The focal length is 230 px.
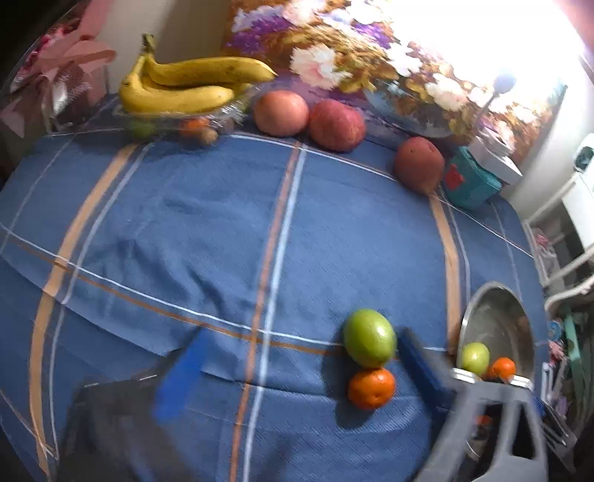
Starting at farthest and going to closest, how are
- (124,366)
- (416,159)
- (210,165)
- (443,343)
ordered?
1. (416,159)
2. (210,165)
3. (443,343)
4. (124,366)

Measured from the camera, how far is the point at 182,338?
5.82 inches

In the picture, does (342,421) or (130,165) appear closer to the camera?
(342,421)

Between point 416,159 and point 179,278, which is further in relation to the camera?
point 416,159

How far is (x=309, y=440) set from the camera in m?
0.14

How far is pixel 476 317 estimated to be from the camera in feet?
0.71

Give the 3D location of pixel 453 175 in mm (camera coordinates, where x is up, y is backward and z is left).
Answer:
(141, -294, -252)

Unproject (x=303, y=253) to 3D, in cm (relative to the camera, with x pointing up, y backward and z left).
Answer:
(0.6, -20.2, -0.3)

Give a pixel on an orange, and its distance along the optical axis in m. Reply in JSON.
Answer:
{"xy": [370, 387], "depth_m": 0.140}

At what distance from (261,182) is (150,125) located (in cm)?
17.3

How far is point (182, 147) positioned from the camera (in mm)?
229

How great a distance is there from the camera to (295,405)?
0.15 m

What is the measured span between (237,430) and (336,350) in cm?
10.1

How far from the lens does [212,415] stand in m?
0.13

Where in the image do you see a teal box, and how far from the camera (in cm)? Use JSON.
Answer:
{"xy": [469, 181], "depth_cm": 26.6}

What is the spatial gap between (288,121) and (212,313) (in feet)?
0.78

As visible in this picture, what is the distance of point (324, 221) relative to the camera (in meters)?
0.22

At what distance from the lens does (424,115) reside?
10.50 inches

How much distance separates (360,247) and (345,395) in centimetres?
13.7

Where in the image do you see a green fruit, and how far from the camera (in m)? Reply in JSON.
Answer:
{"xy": [369, 337], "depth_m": 0.147}
